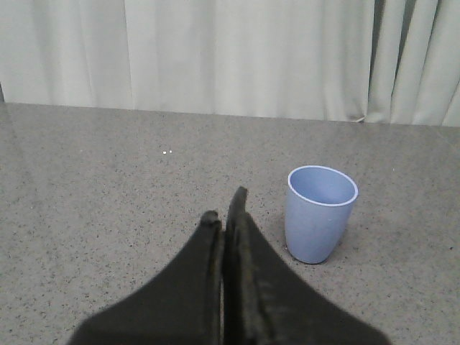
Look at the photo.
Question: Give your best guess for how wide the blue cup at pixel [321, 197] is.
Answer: 6.9 cm

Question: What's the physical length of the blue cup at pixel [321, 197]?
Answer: 11.9 cm

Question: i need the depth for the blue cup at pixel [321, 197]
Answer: 45.3 cm

